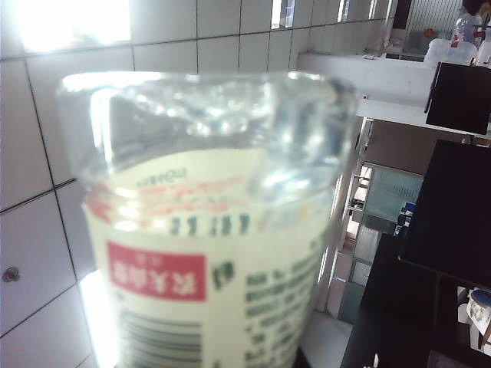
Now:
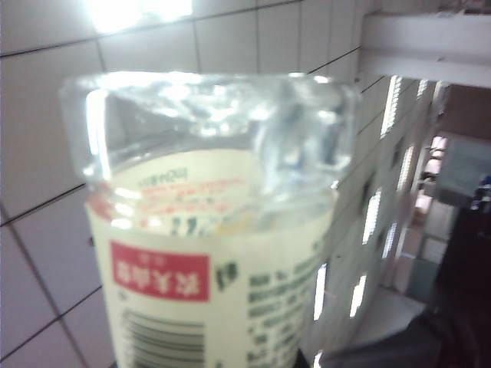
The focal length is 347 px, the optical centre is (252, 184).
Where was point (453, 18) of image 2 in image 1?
[378, 61]
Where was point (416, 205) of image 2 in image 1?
[347, 230]
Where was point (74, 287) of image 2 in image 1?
out of view
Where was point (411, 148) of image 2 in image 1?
[341, 177]
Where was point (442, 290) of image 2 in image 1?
[367, 312]
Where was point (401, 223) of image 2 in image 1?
[334, 248]
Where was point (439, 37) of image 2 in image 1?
[365, 78]
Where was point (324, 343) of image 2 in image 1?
out of view
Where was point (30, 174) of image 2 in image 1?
out of view
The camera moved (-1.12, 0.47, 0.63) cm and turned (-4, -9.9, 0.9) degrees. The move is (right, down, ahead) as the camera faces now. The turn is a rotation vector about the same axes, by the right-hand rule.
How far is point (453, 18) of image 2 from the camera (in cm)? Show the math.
In image 1: (378, 61)
Lens distortion: small
Corrected for the turn = (378, 61) rotated by (4, 9.9, -0.9) degrees = (454, 18)
Parallax in x = 454 - 453 = 1 px, too small to triangulate
Depth ≈ 318.9 cm
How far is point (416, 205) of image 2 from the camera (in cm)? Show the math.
In image 1: (347, 230)
Lens distortion: small
Corrected for the turn = (347, 230) rotated by (4, 9.9, -0.9) degrees = (415, 206)
Parallax in x = 415 - 416 = -1 px, too small to triangulate
Depth ≈ 618.9 cm
